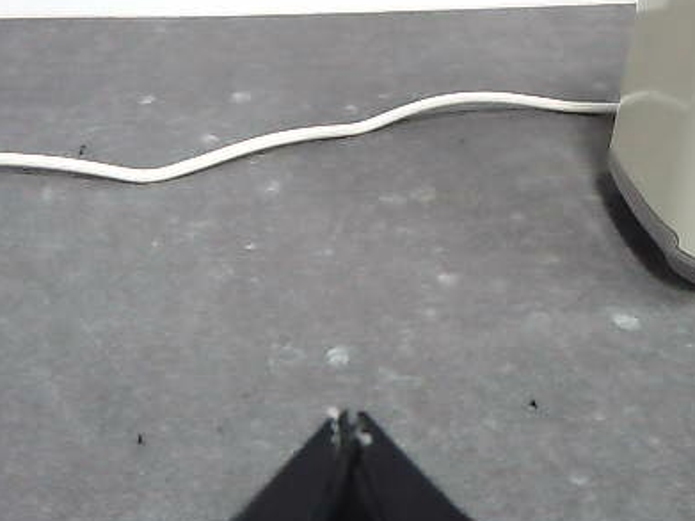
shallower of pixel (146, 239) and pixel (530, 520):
Pixel (530, 520).
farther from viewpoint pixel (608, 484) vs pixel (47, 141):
Pixel (47, 141).
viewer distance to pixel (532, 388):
312 millimetres.
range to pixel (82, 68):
621 millimetres.
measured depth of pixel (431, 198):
445 millimetres.
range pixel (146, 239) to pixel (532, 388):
208 millimetres.
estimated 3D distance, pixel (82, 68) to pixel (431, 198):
324 millimetres.
